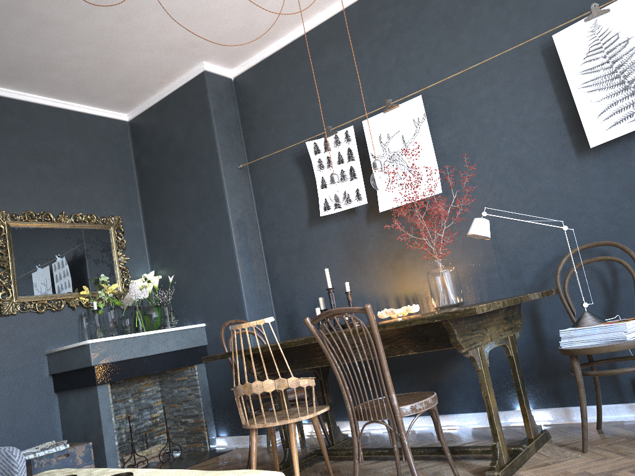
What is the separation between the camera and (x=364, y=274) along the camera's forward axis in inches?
151

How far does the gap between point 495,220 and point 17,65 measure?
3.47m

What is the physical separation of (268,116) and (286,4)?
88 centimetres

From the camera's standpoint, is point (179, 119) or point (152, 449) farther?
point (179, 119)

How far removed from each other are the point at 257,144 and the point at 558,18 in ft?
7.73

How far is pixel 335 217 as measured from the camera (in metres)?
3.99

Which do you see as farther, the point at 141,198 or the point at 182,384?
the point at 141,198

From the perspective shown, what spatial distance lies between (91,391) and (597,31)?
374cm

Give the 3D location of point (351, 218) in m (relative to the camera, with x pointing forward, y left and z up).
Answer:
(3.91, -0.24, 0.20)

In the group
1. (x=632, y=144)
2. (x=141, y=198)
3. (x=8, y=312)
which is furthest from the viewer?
(x=141, y=198)

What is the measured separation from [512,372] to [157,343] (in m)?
2.53

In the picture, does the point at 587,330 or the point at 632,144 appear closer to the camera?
the point at 587,330

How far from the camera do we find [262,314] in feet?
14.0

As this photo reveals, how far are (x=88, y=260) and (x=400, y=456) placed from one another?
290cm

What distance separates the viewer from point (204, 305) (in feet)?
14.5

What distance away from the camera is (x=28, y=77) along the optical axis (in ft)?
13.6

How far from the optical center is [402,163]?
3544 mm

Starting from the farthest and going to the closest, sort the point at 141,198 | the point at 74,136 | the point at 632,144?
the point at 141,198, the point at 74,136, the point at 632,144

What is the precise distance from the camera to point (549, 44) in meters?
3.07

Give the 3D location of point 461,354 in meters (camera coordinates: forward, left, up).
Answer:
(3.40, -0.89, -0.67)

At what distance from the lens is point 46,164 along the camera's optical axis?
4366 millimetres

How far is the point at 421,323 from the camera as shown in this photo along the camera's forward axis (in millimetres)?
2181

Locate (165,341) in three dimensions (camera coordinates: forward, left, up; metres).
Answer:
(4.11, 1.14, -0.71)
